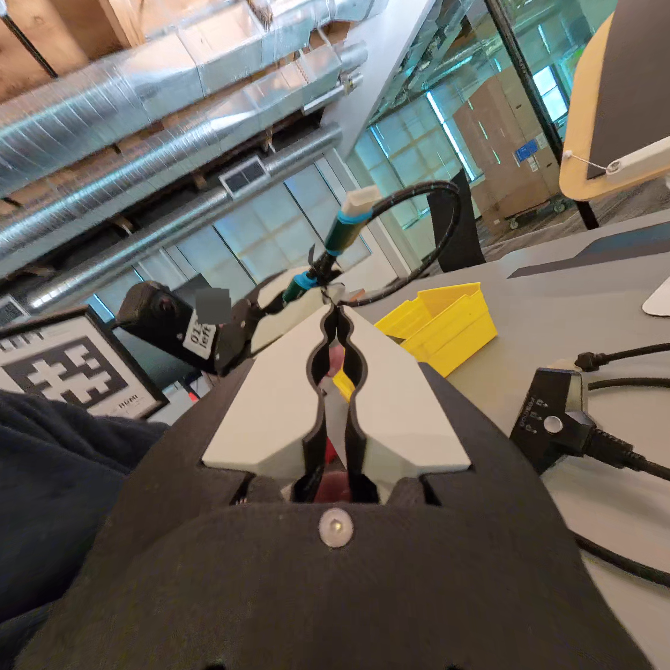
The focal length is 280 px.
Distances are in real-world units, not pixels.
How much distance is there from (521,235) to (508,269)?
10.844 ft

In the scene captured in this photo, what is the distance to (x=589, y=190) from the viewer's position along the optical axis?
346 mm

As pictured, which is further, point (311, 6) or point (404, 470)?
point (311, 6)

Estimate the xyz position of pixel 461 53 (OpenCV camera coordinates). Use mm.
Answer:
(2007, -4477, 4472)

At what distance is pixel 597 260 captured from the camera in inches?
20.39

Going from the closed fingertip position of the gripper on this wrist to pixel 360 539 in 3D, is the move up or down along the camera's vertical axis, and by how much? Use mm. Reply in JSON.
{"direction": "down", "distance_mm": 50}

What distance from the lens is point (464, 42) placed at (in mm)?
4404

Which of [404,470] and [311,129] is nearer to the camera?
[404,470]

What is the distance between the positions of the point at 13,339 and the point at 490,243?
4.593 m

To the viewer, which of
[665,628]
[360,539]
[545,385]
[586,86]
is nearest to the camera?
[360,539]

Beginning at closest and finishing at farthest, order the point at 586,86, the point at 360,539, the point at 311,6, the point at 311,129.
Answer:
the point at 360,539 < the point at 586,86 < the point at 311,6 < the point at 311,129

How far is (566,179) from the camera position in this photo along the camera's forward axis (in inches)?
14.80

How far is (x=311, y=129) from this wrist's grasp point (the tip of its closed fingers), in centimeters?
589.0

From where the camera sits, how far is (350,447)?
0.343 ft

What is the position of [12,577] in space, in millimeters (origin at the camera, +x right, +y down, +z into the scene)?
(-203, 153, 177)

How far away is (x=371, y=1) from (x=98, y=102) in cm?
263.3

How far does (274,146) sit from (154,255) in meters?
2.672

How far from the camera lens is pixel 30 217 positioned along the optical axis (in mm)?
2527

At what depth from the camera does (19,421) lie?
11.11 inches

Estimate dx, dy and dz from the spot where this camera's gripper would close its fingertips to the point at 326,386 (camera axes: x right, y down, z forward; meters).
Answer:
(-0.026, 0.165, 0.662)

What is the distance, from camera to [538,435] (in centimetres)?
25.5

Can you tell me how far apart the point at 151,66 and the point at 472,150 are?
346.8cm

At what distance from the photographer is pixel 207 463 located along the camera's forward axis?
0.064m

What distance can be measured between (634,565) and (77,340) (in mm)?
903

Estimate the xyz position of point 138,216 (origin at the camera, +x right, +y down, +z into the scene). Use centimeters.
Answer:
(-299.5, -180.4, 428.1)

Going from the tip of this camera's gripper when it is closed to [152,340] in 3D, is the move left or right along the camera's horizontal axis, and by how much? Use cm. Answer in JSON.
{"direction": "left", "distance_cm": 14.7}

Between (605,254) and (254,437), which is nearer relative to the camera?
(254,437)
